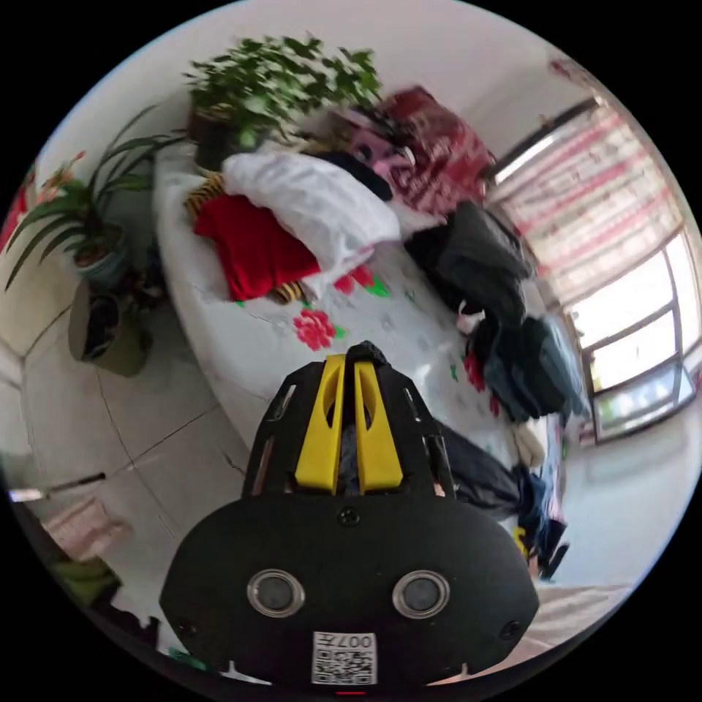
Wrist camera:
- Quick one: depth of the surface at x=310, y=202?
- 0.220 metres
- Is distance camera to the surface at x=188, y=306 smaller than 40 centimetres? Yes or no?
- Yes
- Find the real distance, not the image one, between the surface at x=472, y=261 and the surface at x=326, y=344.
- 0.455 metres
